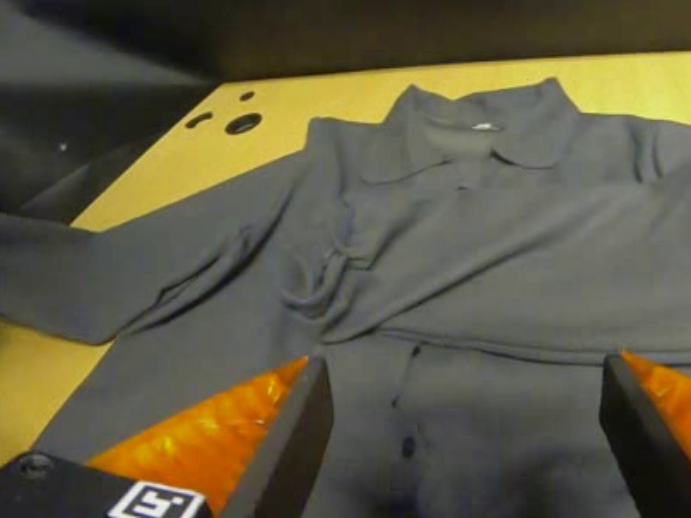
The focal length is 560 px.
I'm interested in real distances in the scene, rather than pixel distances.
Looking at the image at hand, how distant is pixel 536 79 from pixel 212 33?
1.482 ft

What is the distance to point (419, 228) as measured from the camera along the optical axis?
43.2cm

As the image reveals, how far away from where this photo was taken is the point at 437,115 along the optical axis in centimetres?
56.9

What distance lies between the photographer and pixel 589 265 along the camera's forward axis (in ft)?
1.162

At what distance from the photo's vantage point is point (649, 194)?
0.374 m

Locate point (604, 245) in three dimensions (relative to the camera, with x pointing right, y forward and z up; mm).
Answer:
(183, 362, 5)

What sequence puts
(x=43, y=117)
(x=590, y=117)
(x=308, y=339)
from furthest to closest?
(x=43, y=117) → (x=590, y=117) → (x=308, y=339)

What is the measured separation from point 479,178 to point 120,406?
375mm

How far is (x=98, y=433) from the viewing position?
0.359 meters

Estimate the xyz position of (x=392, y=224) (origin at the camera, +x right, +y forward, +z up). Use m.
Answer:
(0.037, 0.436, 0.031)

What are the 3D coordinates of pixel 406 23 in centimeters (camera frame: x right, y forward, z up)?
(6.7, 60.2, 32.1)

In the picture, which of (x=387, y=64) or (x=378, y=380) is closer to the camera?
(x=378, y=380)

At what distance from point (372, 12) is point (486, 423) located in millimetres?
539

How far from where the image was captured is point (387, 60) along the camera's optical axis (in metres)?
0.672

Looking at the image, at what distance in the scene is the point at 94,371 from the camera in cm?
42.5

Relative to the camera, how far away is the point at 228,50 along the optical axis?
0.726 meters

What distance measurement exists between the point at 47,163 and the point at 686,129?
3.114ft

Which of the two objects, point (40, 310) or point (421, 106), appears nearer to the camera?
point (40, 310)

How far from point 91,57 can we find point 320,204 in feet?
1.894

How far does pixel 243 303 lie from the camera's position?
441mm

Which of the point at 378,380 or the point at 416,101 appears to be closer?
the point at 378,380

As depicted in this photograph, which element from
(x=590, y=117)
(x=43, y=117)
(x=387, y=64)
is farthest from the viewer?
(x=43, y=117)

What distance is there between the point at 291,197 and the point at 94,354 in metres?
0.259
